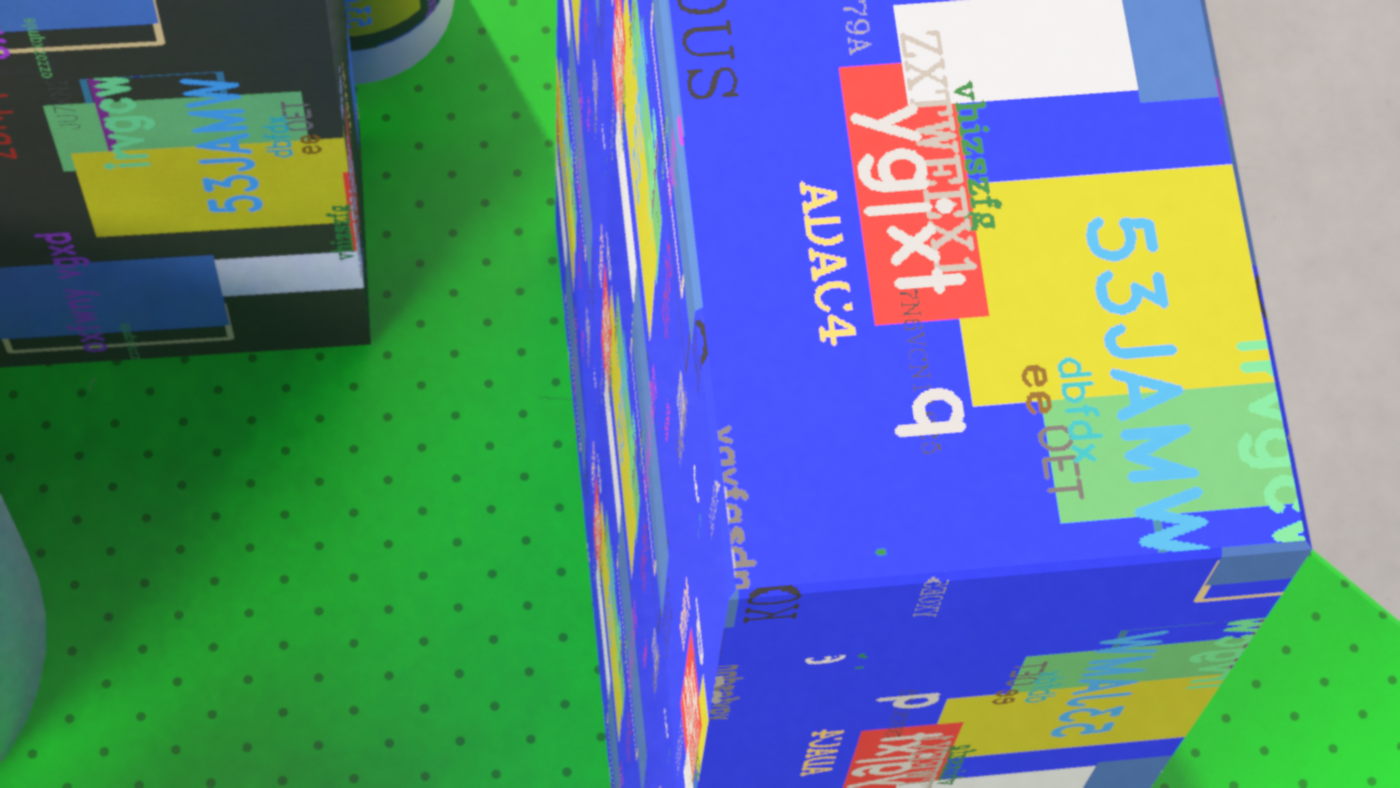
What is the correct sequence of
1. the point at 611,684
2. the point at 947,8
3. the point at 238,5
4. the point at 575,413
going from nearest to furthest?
the point at 947,8
the point at 238,5
the point at 611,684
the point at 575,413

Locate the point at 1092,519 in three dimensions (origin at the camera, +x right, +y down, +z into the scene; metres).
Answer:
(0.041, 0.013, 0.315)

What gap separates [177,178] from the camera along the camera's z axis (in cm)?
57.2

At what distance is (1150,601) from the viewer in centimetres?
32.6

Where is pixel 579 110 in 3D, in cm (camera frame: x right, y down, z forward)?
(-2.1, -4.9, 52.5)

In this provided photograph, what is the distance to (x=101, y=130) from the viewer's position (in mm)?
552

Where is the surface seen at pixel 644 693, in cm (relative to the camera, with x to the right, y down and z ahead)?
(-0.9, 4.7, 47.2)

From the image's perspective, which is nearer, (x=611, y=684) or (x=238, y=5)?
(x=238, y=5)

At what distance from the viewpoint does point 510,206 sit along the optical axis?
666mm

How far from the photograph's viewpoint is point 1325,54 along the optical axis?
167.9 cm

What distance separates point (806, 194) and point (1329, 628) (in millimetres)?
339

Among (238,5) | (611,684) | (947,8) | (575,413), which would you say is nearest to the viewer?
(947,8)

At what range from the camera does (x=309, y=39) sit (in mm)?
529

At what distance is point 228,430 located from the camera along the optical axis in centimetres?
64.3

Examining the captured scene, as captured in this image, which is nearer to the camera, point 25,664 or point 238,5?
point 238,5

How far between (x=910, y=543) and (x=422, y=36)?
380 millimetres

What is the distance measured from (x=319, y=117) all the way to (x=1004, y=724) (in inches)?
9.30

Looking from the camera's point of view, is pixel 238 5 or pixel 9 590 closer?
pixel 238 5

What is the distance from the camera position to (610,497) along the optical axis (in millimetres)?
526

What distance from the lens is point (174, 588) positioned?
24.74 inches

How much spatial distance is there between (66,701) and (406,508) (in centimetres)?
8.0

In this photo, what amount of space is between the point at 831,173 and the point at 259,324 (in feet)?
1.067

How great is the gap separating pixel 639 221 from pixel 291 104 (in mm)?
169
